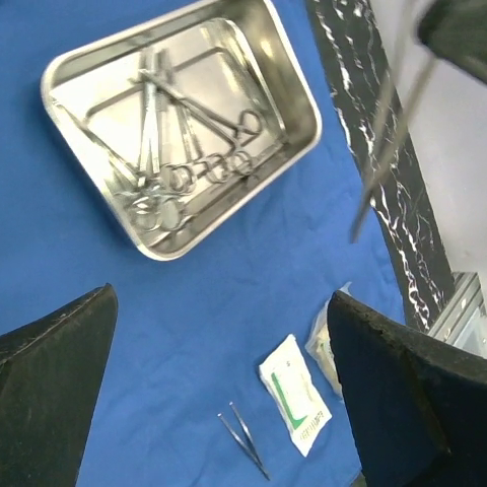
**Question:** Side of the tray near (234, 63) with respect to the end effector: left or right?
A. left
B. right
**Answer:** B.

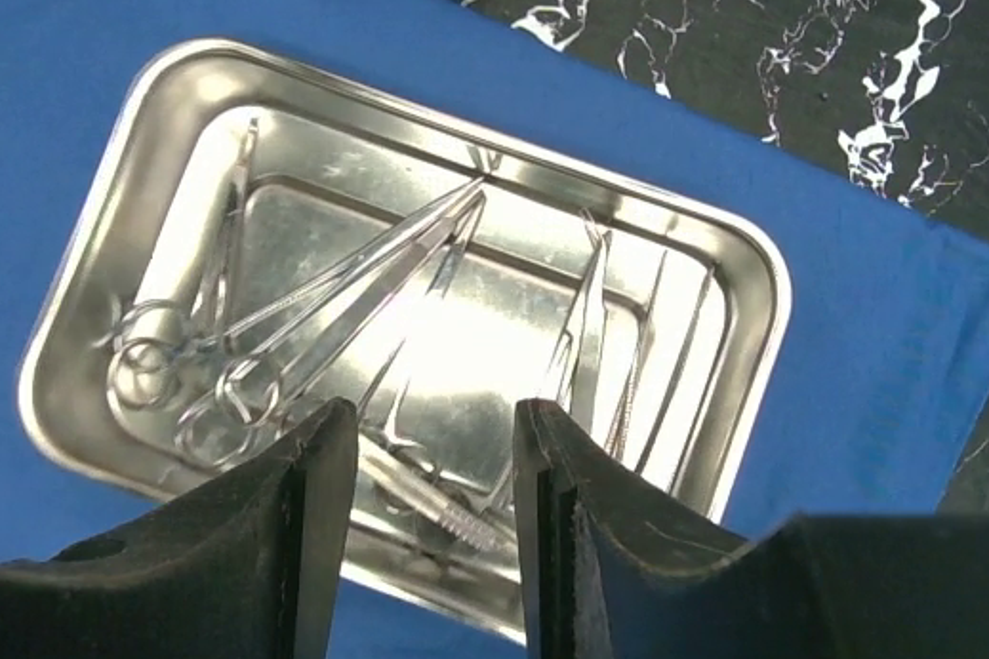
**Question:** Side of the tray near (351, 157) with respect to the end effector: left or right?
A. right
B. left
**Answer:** B.

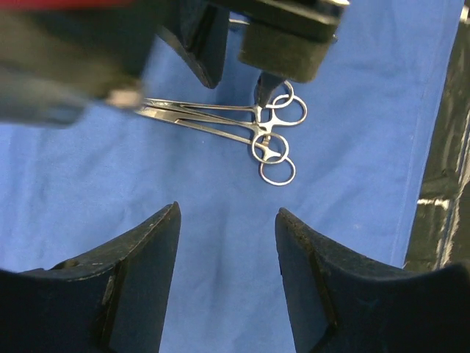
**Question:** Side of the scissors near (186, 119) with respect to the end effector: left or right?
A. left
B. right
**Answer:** A.

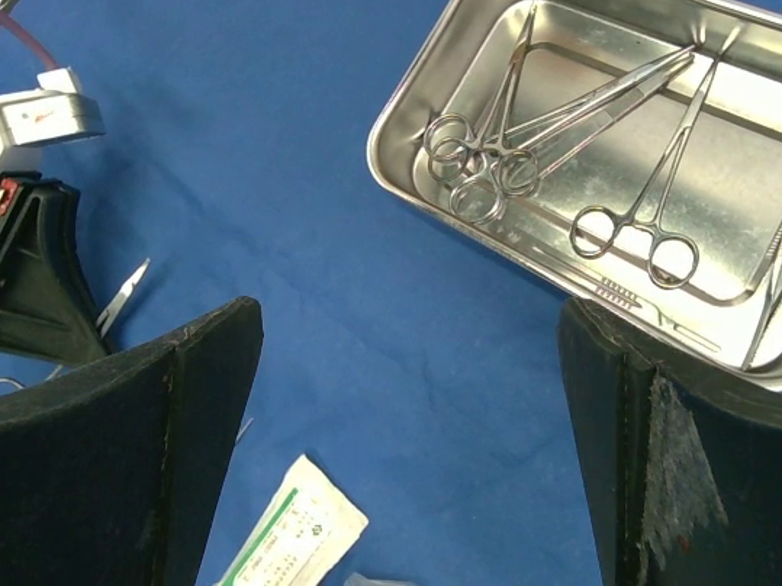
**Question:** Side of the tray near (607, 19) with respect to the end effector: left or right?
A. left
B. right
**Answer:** B.

